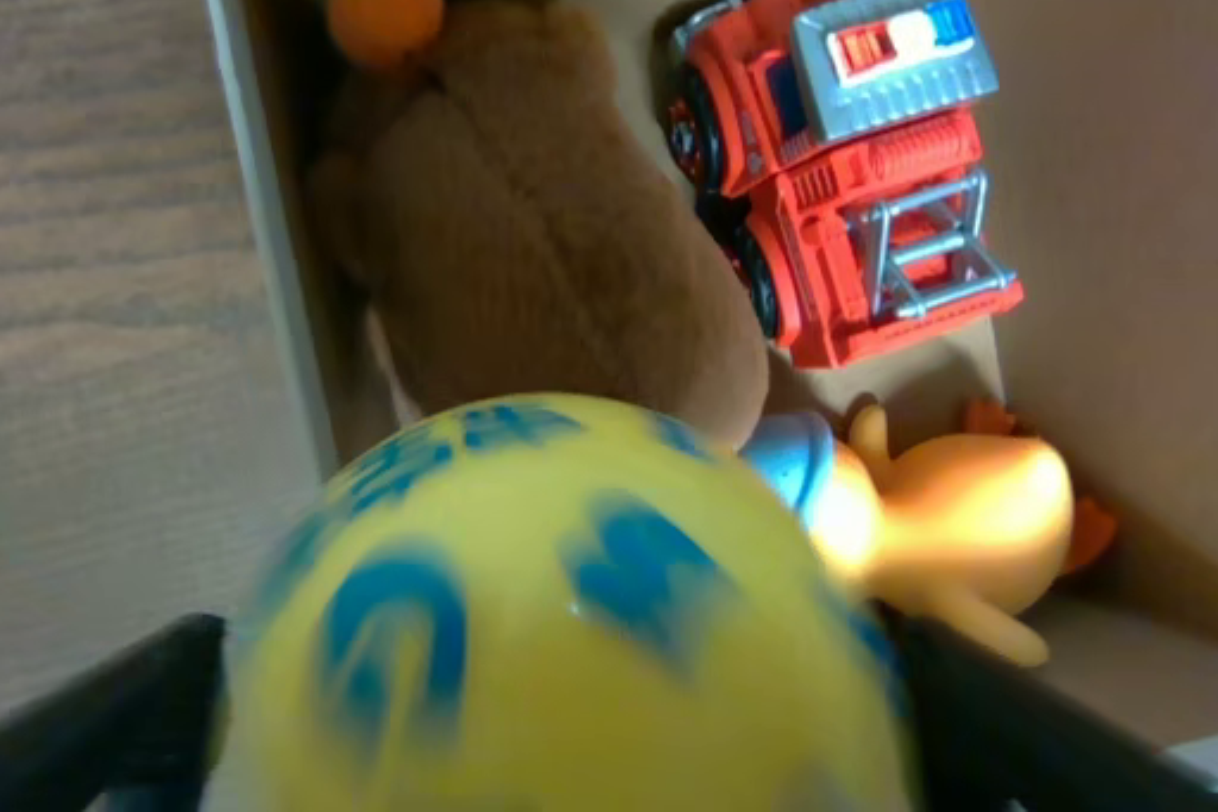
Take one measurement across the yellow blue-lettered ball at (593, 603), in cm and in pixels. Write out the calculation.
Physical size ≈ 6.4 cm
Endpoints: (258, 603), (852, 603)
Size in the image = 852 - 258 = 594 px
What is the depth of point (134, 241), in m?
0.214
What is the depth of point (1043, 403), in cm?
22.0
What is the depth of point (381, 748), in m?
0.068
